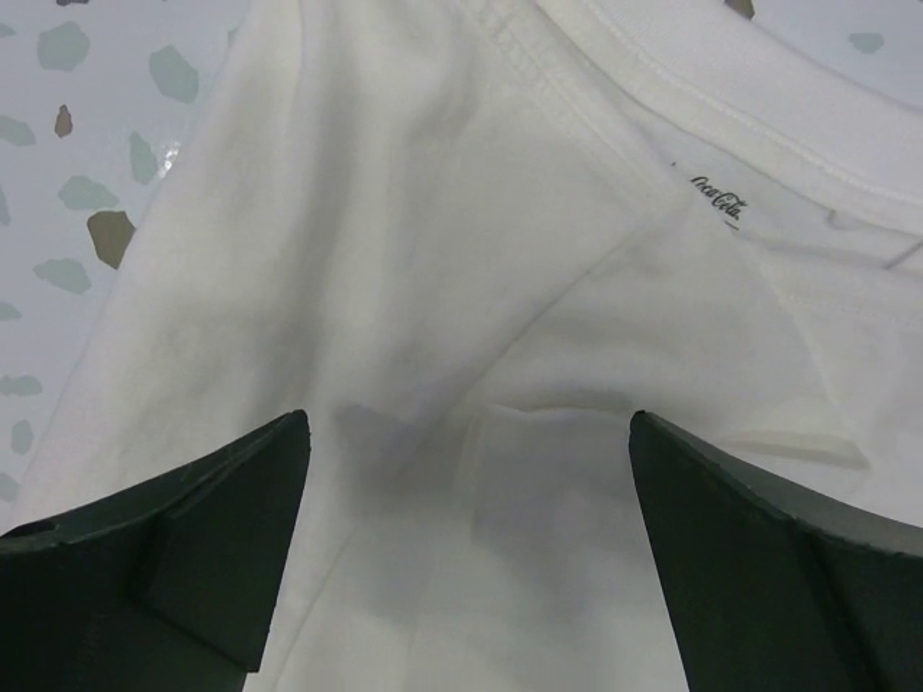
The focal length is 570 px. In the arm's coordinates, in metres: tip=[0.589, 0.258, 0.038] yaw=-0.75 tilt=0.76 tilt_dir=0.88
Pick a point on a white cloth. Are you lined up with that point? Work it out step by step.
White cloth: at (414, 234)
Going straight down, the gripper lands at: (471, 410)
Error right in the image ~ -0.015 m
Error up in the image ~ 0.050 m
Image right, in the arm's axes = (cos(yaw), sin(yaw)) = (cos(-0.75), sin(-0.75)) = (0.732, -0.682)
Image up, in the arm's axes = (-sin(yaw), cos(yaw)) = (0.682, 0.732)
Move = error right * image right + error up * image up = -0.015 * (0.732, -0.682) + 0.050 * (0.682, 0.732) = (0.023, 0.047) m
New position = tip + move = (0.589, 0.258) + (0.023, 0.047) = (0.612, 0.305) m
Distance to move = sqrt(0.023**2 + 0.047**2) = 0.052 m
Lined up (within 0.02 m)? 0.052 >= 0.02, so no
